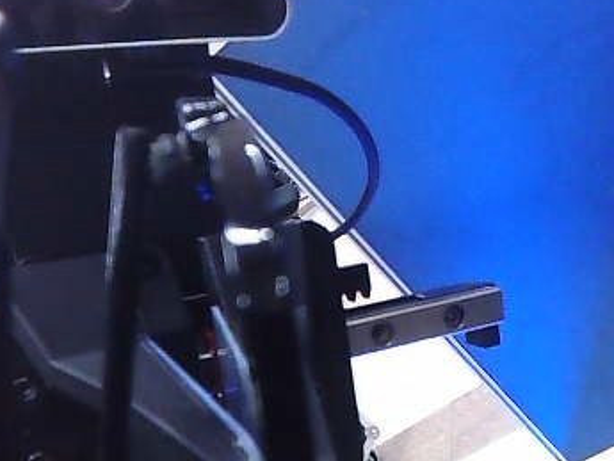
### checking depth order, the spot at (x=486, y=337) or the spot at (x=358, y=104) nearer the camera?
the spot at (x=486, y=337)

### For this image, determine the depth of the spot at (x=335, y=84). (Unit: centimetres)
roughly 55.9 cm

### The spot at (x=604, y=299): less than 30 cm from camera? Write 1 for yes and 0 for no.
0

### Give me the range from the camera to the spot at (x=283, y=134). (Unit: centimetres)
roughly 58.4 cm

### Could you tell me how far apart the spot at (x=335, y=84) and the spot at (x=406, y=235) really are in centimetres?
roughly 12.3 cm

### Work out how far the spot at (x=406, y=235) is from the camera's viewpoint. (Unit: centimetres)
roughly 59.9 cm

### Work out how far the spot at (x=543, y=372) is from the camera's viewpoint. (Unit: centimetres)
roughly 63.0 cm

